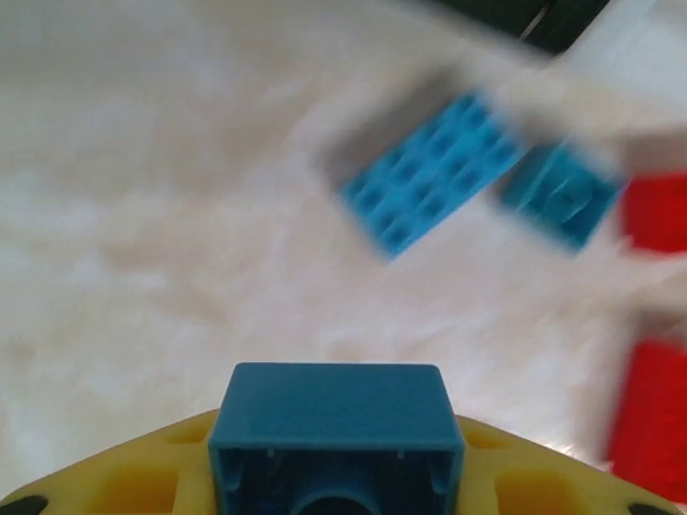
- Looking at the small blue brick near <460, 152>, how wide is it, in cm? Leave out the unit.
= 3.1
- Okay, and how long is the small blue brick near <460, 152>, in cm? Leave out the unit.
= 6.3
